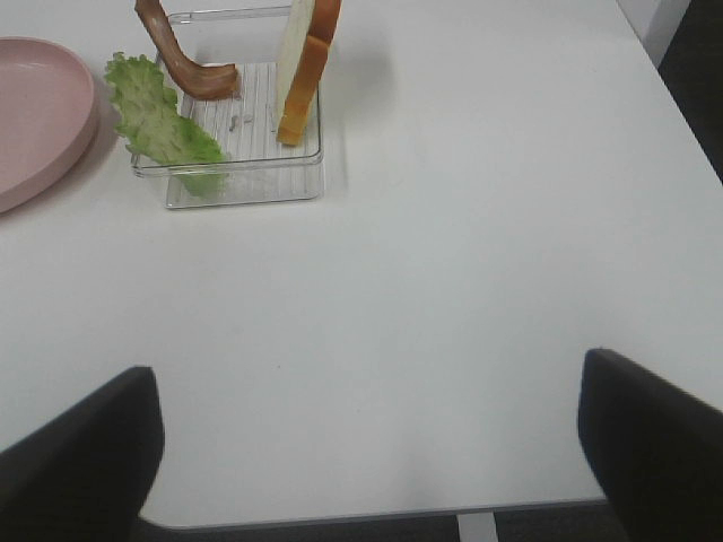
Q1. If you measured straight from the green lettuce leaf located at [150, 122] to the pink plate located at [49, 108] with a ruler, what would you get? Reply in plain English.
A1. Best guess: 0.139 m.

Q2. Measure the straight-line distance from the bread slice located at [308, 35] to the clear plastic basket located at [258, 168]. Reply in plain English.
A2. My estimate is 0.095 m.

